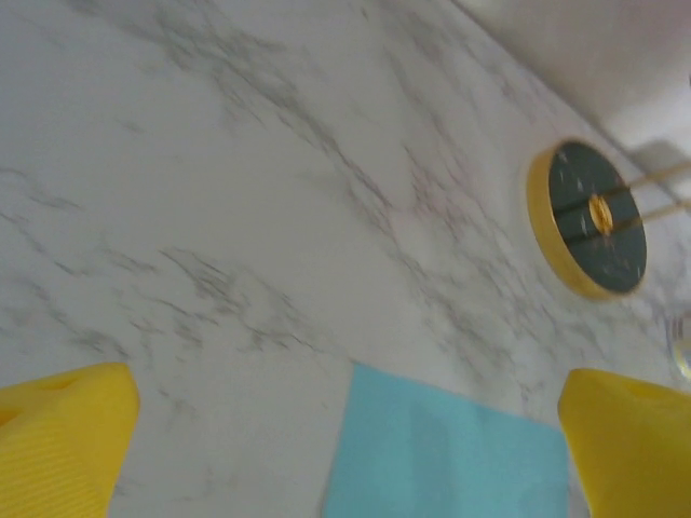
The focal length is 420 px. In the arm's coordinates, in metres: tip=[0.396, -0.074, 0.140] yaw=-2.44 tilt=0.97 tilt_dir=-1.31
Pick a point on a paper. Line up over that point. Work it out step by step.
Paper: at (454, 464)
Where the gripper would land: (206, 391)
Gap right in the image ≈ 0.155 m
Gap up in the image ≈ -0.041 m
Image right, in the arm's axes = (cos(yaw), sin(yaw)) = (cos(-2.44), sin(-2.44)) = (-0.764, -0.645)
Image up, in the arm's axes = (-sin(yaw), cos(yaw)) = (0.645, -0.764)
Move = gap right × image right + gap up × image up = 0.155 × (-0.764, -0.645) + (-0.041) × (0.645, -0.764) = (-0.145, -0.069) m
New position = tip + move = (0.396, -0.074) + (-0.145, -0.069) = (0.251, -0.143) m
Distance to move = √((-0.145)² + (-0.069)²) = 0.161 m
Already lined up (within 0.02 m)? 0.161 ≥ 0.02, so no
